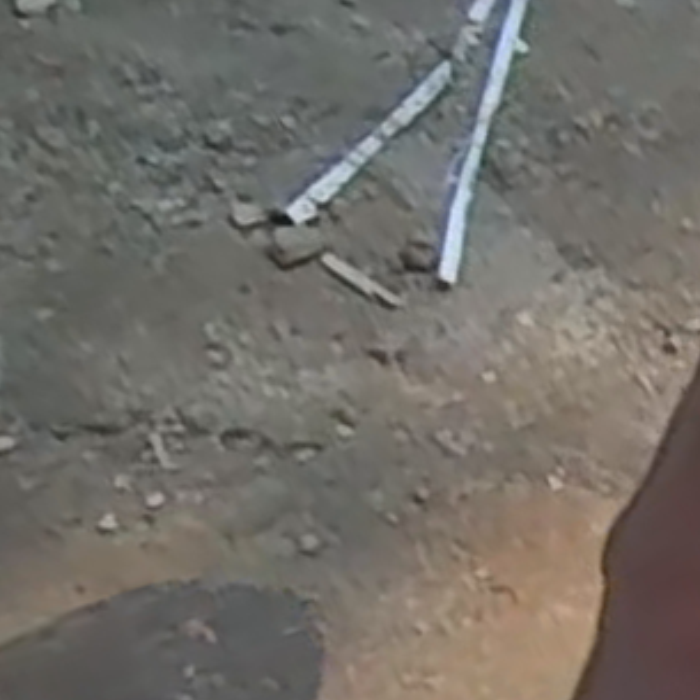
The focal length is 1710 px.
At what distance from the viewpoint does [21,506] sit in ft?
1.994

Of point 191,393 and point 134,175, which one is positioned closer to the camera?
point 191,393

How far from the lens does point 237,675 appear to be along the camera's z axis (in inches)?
21.98

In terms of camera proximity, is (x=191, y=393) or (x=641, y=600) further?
(x=191, y=393)

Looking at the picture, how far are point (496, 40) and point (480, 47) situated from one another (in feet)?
0.033

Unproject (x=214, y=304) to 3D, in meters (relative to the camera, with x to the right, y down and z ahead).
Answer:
(-0.052, -0.018, 0.679)

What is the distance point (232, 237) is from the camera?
0.711 meters

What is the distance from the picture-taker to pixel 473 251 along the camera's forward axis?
71.1cm

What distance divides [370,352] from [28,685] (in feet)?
0.623

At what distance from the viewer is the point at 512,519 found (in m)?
0.613

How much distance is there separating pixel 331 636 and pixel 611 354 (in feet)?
0.569

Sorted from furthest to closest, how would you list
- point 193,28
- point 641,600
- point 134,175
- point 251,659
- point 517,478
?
point 193,28 > point 134,175 > point 517,478 > point 251,659 > point 641,600

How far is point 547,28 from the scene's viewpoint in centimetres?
81.9

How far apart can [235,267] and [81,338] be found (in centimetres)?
7.1

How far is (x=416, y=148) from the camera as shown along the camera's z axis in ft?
2.475

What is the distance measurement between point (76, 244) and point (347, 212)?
11.1 cm

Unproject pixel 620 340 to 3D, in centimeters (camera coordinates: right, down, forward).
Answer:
(10.8, -0.3, 67.4)

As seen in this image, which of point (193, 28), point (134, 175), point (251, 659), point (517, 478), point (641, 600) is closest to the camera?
point (641, 600)

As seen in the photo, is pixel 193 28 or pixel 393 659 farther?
pixel 193 28

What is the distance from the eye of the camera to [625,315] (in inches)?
26.95

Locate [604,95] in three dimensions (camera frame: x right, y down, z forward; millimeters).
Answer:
(118, -118, 781)

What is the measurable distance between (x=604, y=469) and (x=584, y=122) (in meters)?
0.202

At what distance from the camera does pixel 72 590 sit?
22.94 inches
